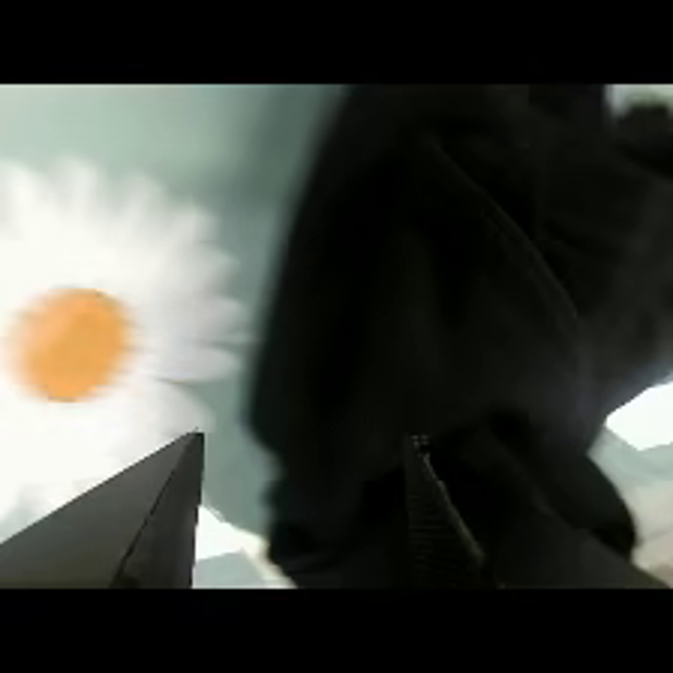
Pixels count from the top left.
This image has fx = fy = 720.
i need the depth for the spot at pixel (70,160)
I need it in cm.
The depth is 22.0 cm.
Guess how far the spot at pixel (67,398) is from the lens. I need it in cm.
23.4 cm, roughly.
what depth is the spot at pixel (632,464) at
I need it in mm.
That's 486 mm.
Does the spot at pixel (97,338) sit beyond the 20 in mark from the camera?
no
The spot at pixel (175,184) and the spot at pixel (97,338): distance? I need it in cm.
I get 5.8 cm.
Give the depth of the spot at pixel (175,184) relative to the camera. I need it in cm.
24.3 cm or so.
